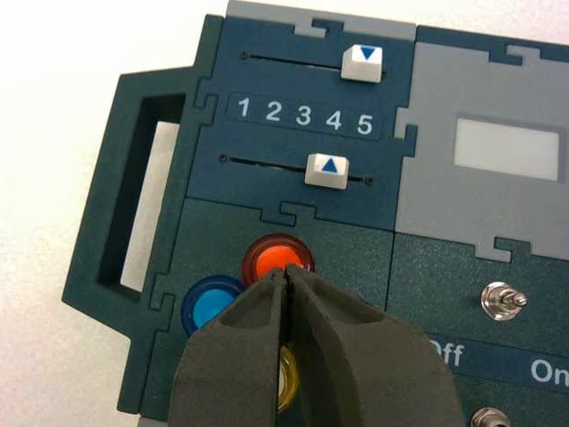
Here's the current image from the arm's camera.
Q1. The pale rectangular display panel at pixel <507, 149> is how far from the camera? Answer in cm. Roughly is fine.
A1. 19

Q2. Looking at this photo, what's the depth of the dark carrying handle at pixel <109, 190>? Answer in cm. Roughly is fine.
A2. 18

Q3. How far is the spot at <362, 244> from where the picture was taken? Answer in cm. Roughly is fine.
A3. 18

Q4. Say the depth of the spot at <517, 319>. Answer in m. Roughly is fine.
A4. 0.18

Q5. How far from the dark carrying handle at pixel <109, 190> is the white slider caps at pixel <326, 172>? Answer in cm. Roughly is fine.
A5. 10

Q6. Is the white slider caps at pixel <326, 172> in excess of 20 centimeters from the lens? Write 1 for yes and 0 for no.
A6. 0

